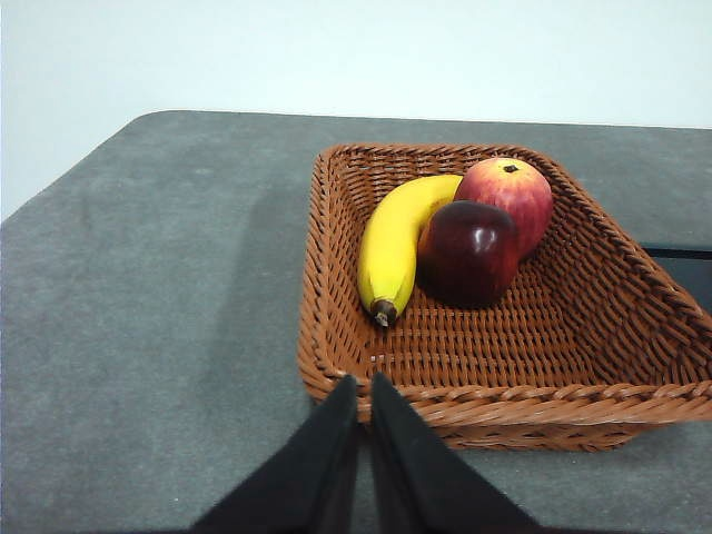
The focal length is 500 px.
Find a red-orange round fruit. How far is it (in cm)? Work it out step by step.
Pixel: (510, 195)
Edge pixels: (475, 165), (545, 230)
Apparent size = sqrt((545 - 475)**2 + (230 - 165)**2) = 96 px
True size ~ 6.7 cm
Distance from the camera = focal length * true size / apparent size = 500 * 6.7 / 96 = 34.9 cm
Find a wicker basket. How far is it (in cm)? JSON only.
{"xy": [488, 401], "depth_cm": 20.9}
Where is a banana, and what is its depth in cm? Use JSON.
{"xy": [392, 246], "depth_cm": 32.2}
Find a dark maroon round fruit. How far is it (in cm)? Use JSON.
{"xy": [467, 253], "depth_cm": 30.9}
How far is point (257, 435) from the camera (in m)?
0.257
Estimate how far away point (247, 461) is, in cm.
24.4
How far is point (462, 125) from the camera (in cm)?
71.4
